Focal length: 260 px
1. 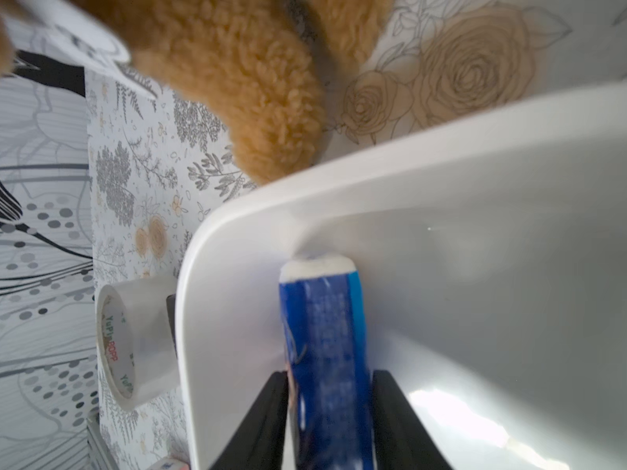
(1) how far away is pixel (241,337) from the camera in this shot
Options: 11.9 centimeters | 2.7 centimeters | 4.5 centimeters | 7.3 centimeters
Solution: 11.9 centimeters
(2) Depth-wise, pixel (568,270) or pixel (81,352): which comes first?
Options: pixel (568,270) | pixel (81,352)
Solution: pixel (568,270)
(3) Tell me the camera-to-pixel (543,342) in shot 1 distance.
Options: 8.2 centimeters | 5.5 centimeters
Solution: 8.2 centimeters
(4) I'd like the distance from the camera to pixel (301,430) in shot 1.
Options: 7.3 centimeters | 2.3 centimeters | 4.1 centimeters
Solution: 7.3 centimeters
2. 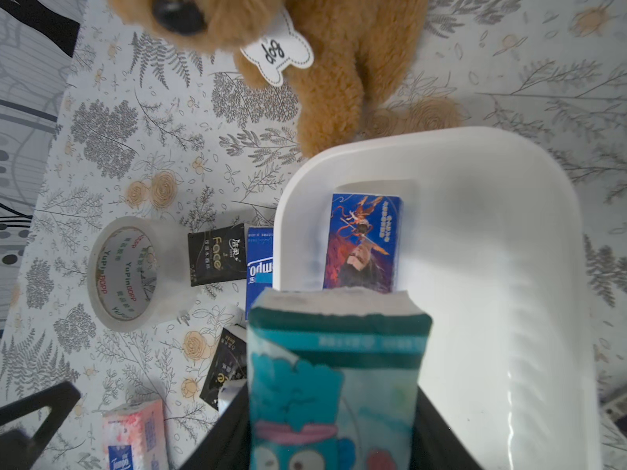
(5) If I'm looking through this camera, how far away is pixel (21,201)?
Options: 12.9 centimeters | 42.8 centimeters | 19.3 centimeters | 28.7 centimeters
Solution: 42.8 centimeters
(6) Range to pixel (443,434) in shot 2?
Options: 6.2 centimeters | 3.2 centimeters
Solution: 6.2 centimeters
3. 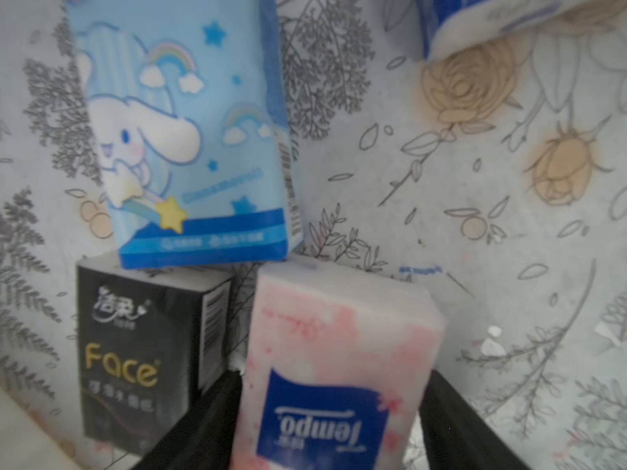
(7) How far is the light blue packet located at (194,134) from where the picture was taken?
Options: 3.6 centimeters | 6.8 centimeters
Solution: 6.8 centimeters
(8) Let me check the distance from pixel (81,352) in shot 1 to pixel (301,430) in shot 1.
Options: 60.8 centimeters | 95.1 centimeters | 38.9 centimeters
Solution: 60.8 centimeters
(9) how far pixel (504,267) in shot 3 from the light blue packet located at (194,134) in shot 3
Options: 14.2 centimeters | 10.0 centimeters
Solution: 10.0 centimeters
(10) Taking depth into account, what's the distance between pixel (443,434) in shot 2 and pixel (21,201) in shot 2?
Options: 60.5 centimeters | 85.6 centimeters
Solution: 60.5 centimeters
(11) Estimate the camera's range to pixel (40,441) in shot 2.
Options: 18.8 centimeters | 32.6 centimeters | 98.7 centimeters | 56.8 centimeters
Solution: 18.8 centimeters
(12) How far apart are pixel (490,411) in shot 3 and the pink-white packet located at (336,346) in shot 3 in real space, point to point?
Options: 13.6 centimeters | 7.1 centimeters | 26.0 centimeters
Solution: 7.1 centimeters
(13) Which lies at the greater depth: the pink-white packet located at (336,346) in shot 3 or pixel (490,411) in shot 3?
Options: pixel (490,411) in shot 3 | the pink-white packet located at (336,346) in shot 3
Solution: pixel (490,411) in shot 3
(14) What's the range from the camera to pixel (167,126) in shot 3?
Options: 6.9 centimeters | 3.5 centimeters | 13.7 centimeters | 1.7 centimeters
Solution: 6.9 centimeters
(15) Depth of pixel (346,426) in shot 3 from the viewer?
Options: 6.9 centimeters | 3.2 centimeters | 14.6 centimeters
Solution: 6.9 centimeters
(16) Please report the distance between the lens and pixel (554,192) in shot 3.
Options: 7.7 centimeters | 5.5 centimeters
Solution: 7.7 centimeters
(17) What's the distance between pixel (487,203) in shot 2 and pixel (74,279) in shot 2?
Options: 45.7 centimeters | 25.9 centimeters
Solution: 45.7 centimeters
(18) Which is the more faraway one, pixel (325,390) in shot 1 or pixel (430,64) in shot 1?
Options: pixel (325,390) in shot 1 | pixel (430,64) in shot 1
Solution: pixel (430,64) in shot 1
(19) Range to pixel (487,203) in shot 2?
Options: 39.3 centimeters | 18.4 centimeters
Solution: 18.4 centimeters
